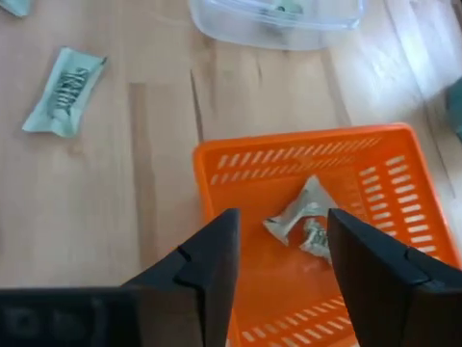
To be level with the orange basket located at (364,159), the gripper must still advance 13.2 centimeters.
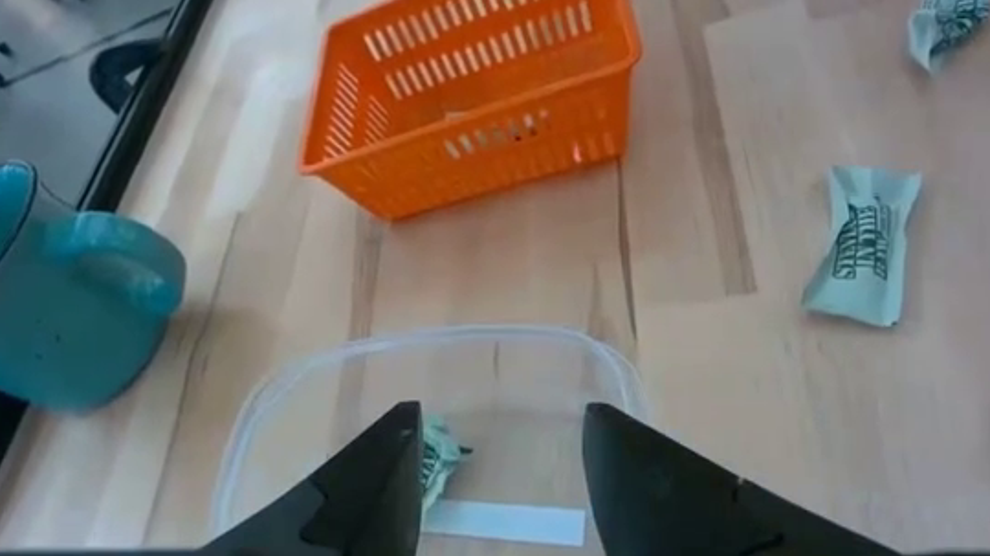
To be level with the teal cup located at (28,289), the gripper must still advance 16.3 centimeters.
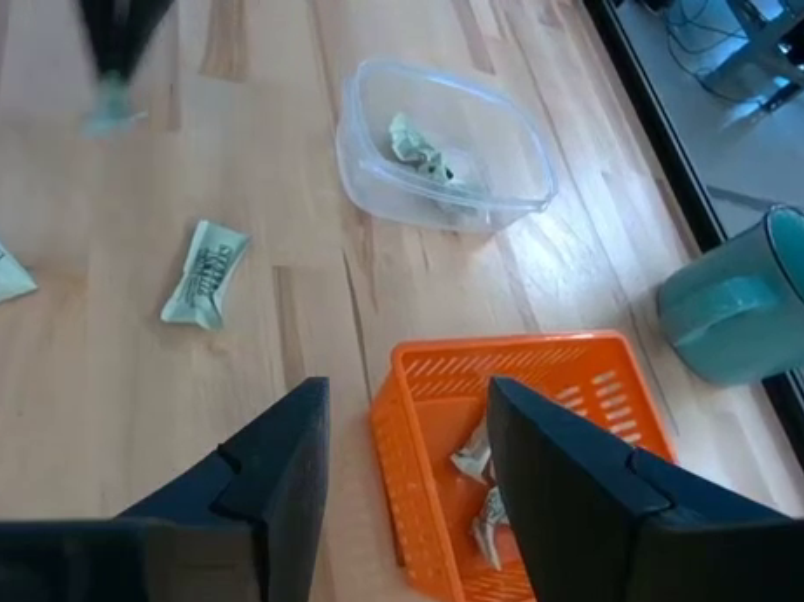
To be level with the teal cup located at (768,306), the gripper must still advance 24.1 centimeters.
